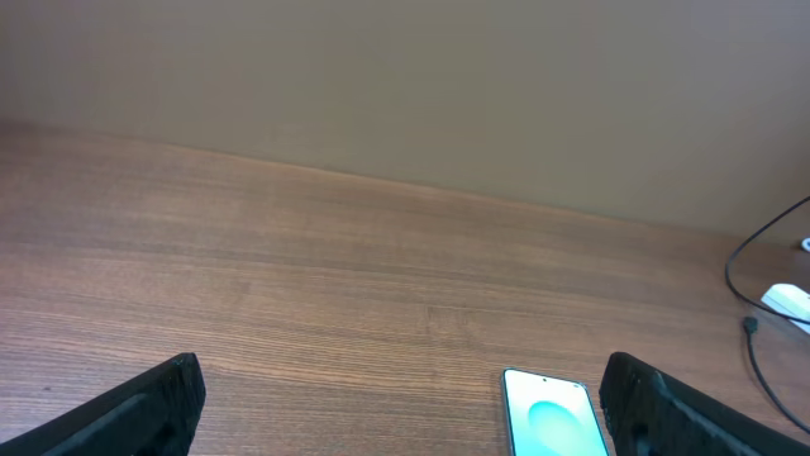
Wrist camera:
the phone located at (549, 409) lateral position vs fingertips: right by 11 cm
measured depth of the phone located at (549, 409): 31 cm
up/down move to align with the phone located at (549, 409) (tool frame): down by 19 cm
